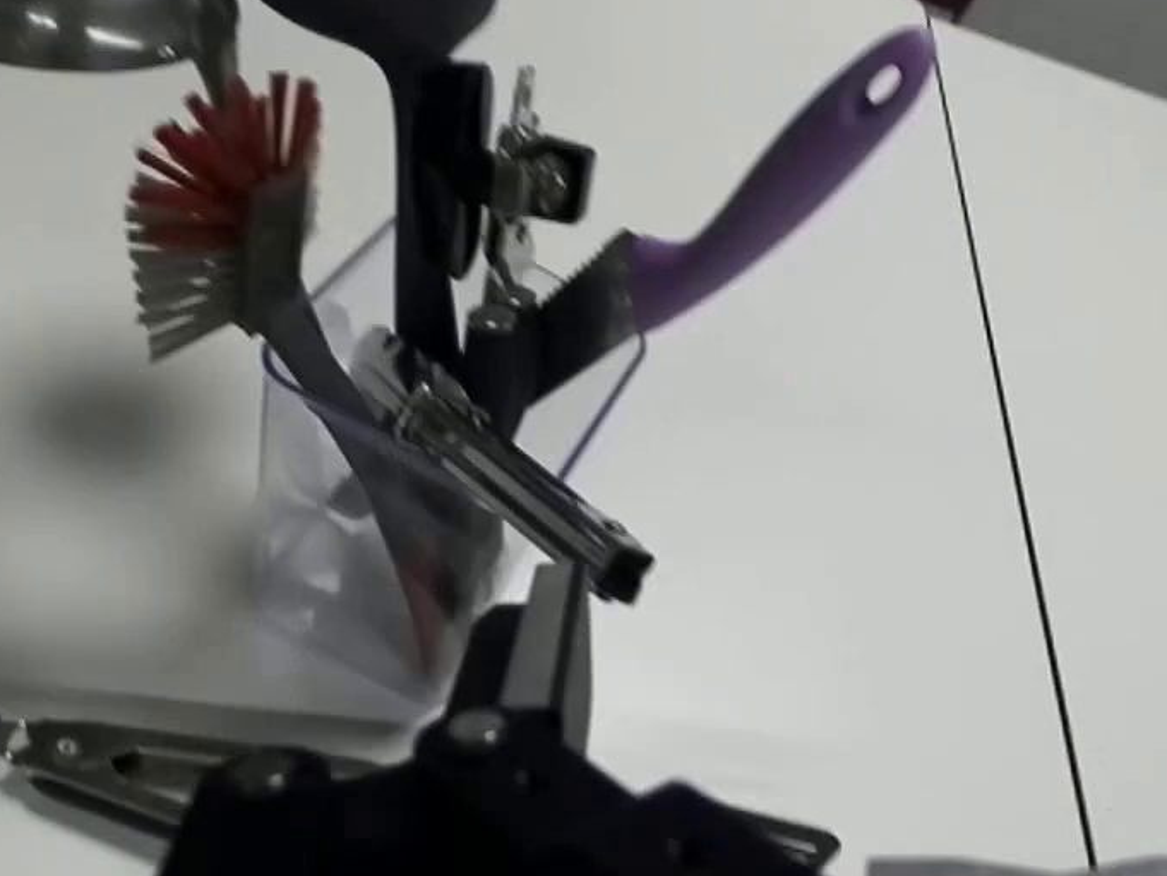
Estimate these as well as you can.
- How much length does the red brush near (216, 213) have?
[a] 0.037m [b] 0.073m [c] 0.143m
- [b] 0.073m
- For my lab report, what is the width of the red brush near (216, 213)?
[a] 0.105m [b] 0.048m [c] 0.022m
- [b] 0.048m
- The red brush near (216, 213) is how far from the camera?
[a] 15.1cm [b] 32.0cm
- [b] 32.0cm
